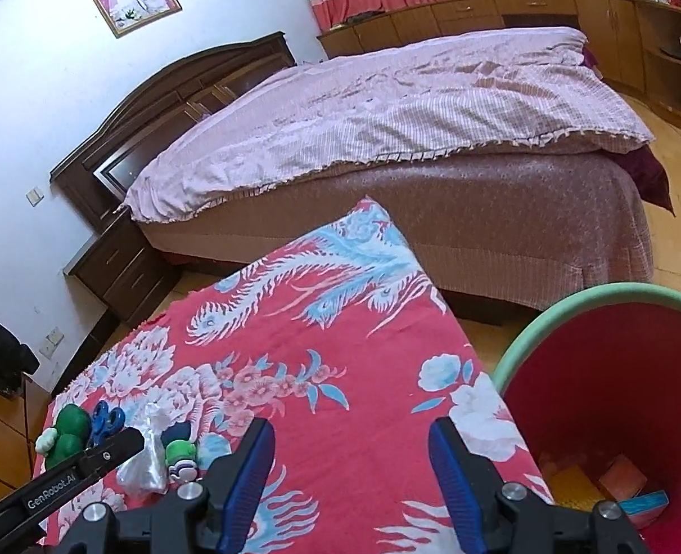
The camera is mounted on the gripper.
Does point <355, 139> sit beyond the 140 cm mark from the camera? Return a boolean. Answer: false
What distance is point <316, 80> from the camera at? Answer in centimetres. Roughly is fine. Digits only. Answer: 173
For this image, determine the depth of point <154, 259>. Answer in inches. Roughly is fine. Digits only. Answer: 64
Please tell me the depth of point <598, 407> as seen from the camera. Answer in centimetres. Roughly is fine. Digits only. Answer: 24
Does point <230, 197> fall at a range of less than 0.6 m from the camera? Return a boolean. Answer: false
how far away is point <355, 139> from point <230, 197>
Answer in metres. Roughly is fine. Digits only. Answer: 0.43
